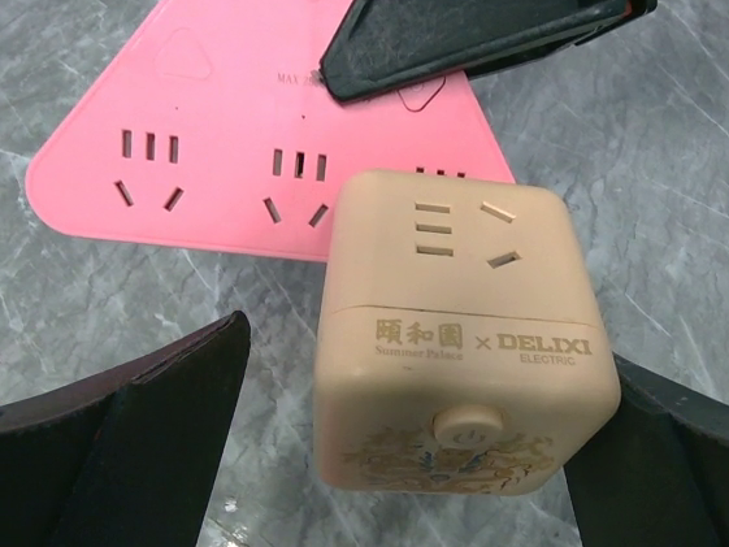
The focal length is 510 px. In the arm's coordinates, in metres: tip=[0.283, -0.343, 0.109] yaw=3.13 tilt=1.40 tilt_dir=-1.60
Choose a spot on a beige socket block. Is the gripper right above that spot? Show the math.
Beige socket block: at (465, 376)
Spot straight below the gripper: (393, 330)
Error right in the image ~ 0.009 m
Error up in the image ~ -0.032 m
Image right, in the arm's axes = (cos(yaw), sin(yaw)) = (cos(3.13), sin(3.13)) = (-1.000, 0.012)
Image up, in the arm's axes = (-sin(yaw), cos(yaw)) = (-0.012, -1.000)
Move = error right * image right + error up * image up = 0.009 * (-1.000, 0.012) + (-0.032) * (-0.012, -1.000) = (-0.009, 0.032) m
Goal = tip + move = (0.283, -0.343) + (-0.009, 0.032) = (0.274, -0.311) m
Length of the move = sqrt((-0.009)**2 + 0.032**2) = 0.033 m
Lined up (within 0.02 m)? 0.033 >= 0.02, so no
